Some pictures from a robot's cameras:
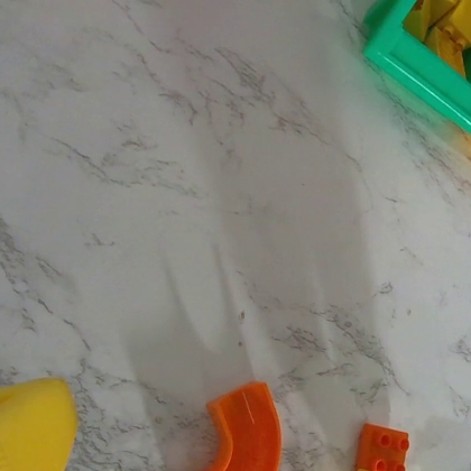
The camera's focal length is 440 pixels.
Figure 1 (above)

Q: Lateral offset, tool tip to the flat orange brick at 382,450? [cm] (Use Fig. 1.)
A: 5.7 right
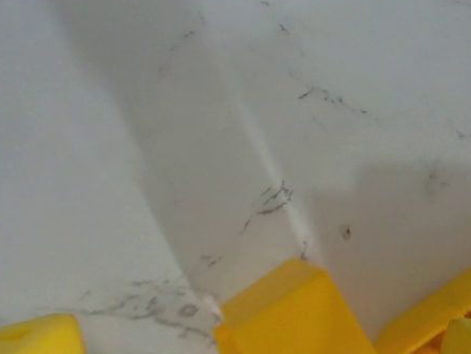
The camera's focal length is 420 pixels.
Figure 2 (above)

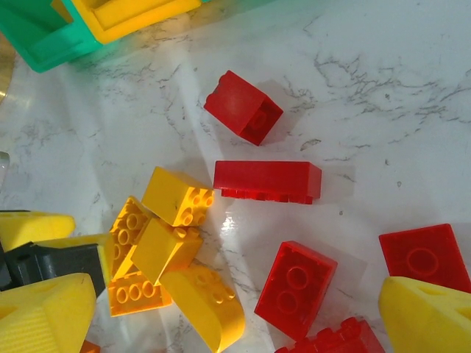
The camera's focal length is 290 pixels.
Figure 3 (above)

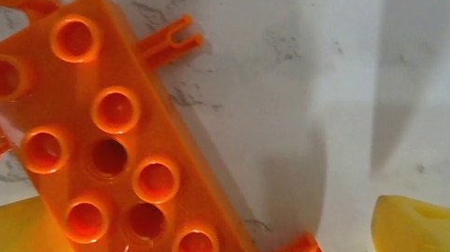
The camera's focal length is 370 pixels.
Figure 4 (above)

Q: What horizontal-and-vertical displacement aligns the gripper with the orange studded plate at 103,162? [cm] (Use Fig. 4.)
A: 2.6 left / 2.2 up
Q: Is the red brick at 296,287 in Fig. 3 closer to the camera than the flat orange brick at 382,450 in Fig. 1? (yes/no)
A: yes
